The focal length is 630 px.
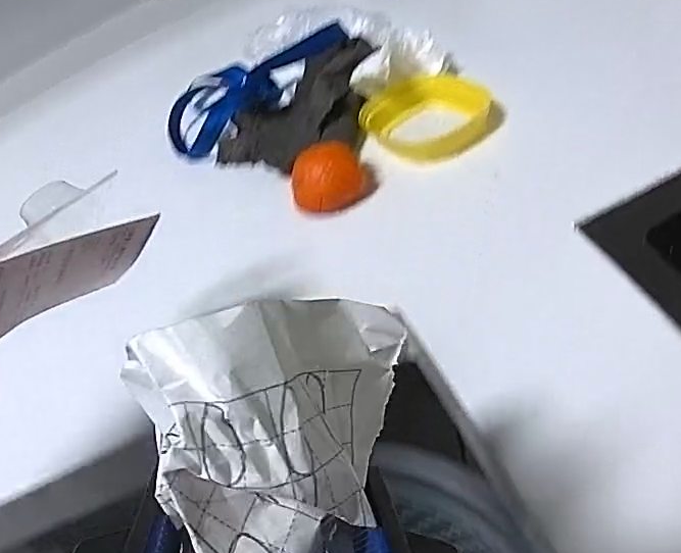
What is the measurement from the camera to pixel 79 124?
56.1 centimetres

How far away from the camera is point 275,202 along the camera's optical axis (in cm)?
36.6

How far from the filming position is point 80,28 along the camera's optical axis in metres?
0.67

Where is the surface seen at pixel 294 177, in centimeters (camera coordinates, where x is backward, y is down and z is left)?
(-34.1, -5.5, 2.4)

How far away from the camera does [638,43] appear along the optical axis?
39.2cm

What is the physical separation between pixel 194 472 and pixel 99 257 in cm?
14.8

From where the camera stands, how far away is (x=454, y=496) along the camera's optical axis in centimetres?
27.8

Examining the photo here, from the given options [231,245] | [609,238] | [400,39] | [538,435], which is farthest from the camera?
[400,39]

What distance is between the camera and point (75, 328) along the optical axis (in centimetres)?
33.9

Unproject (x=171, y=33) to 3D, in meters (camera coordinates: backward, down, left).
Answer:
(-0.680, -0.290, 0.190)

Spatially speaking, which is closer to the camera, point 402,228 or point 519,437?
point 519,437

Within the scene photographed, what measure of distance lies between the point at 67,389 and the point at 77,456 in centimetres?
4.8

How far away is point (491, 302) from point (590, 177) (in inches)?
3.92

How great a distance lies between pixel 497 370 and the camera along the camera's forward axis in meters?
0.24

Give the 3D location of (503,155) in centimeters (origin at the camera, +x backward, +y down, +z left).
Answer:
(-33.9, -6.8, -9.2)

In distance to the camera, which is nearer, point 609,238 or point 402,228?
point 609,238

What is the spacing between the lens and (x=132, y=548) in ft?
0.28

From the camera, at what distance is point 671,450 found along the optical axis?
198mm

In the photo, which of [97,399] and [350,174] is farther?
[350,174]

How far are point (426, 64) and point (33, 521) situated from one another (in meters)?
0.36

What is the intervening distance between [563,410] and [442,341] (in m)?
0.06

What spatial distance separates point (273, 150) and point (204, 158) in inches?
2.78

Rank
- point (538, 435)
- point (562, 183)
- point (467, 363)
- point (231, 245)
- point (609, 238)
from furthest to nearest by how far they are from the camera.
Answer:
1. point (231, 245)
2. point (562, 183)
3. point (609, 238)
4. point (467, 363)
5. point (538, 435)
